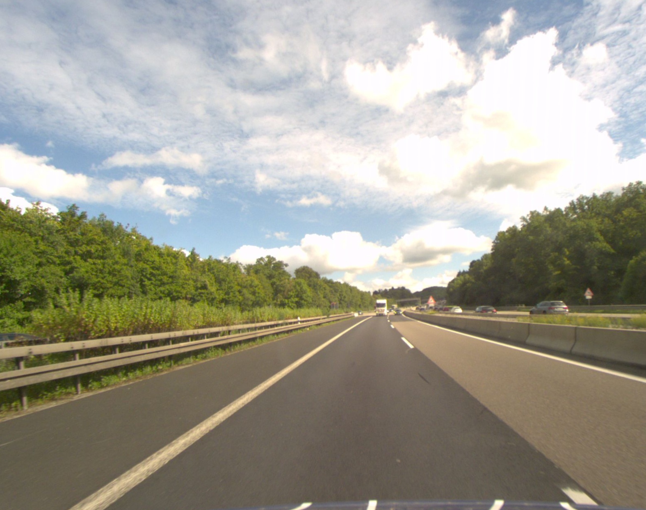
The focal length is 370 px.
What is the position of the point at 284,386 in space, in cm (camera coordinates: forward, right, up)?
(842, -85, -304)

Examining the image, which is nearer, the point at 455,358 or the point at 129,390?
the point at 129,390

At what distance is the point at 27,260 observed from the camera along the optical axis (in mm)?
28940

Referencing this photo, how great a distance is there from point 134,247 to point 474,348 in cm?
4410

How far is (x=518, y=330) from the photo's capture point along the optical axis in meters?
14.9

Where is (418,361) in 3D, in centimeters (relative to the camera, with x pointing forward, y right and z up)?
(1117, 305, -338)

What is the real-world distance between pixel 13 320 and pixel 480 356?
31.7 meters

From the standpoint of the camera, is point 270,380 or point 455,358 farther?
point 455,358

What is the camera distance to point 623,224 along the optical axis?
72593mm

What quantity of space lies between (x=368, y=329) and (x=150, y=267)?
28.2 meters

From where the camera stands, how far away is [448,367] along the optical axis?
9.78 m

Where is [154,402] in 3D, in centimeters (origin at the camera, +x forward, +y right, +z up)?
(757, -330, -298)

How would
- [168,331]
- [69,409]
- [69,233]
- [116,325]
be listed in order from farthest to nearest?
[69,233]
[168,331]
[116,325]
[69,409]

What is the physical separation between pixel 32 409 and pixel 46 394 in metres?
0.54

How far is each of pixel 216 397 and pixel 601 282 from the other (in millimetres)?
86028

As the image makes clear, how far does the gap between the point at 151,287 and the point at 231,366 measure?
36439 mm

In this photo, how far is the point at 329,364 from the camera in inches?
457

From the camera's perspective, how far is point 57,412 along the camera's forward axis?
7630 mm

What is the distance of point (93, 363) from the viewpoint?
10.5 metres

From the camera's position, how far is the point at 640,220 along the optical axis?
229 feet

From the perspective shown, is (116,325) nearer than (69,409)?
No

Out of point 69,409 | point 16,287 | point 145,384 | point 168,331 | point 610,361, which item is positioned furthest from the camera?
point 16,287

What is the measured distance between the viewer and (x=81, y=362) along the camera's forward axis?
10.2 m
